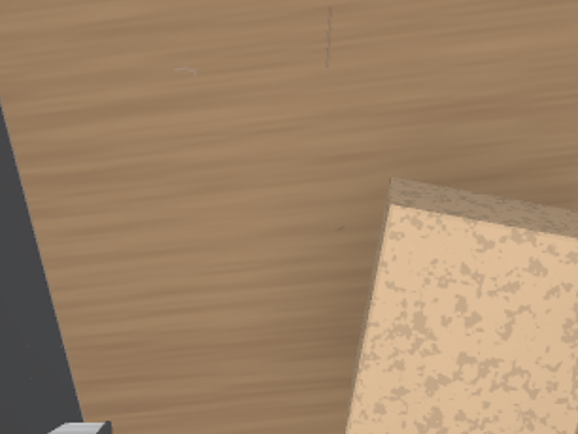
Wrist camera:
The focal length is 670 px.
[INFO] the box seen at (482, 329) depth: 5.9 in
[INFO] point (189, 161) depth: 7.4 in
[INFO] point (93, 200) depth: 7.6 in
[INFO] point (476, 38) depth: 6.6 in
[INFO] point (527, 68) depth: 6.6 in
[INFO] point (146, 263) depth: 7.7 in
